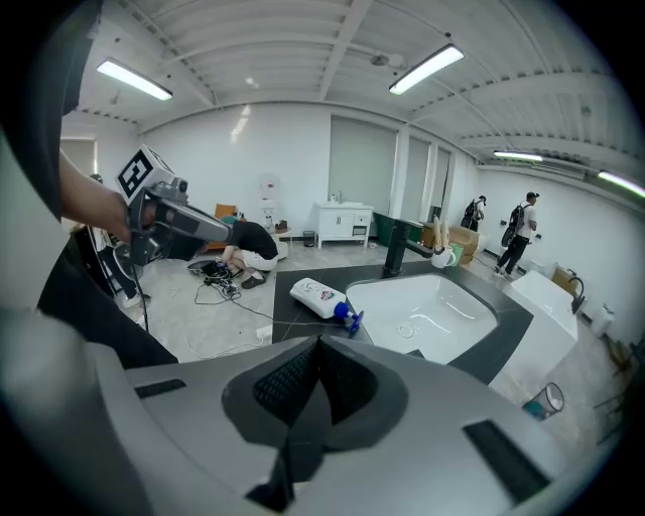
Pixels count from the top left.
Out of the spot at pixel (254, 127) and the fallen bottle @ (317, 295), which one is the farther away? I think the spot at pixel (254, 127).
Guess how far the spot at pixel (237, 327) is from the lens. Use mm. That's 1076 millimetres.
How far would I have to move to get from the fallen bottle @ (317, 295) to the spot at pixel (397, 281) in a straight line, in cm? Approximately 30.4 centimetres.
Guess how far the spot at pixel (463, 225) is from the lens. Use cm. It's about 316.6 centimetres away.
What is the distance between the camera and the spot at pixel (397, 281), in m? 0.476 metres.
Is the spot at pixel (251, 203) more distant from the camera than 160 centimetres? yep
